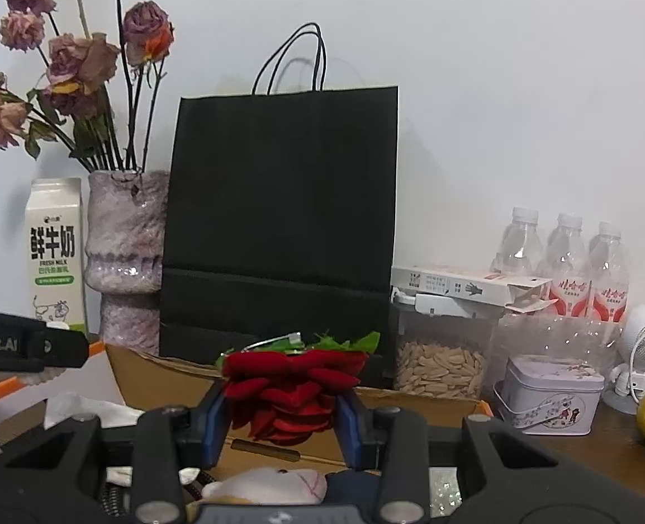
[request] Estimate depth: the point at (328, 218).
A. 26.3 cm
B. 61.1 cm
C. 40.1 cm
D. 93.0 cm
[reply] C.
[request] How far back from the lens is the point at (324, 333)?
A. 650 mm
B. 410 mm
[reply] B.
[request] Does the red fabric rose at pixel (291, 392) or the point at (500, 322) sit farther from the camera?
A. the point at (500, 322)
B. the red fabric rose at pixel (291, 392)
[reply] A.
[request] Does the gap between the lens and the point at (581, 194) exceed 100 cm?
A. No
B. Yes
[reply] A.
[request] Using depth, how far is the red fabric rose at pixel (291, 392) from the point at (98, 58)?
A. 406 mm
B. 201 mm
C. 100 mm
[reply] A.
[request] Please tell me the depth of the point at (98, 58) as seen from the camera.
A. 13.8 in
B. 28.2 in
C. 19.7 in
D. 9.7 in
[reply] A.
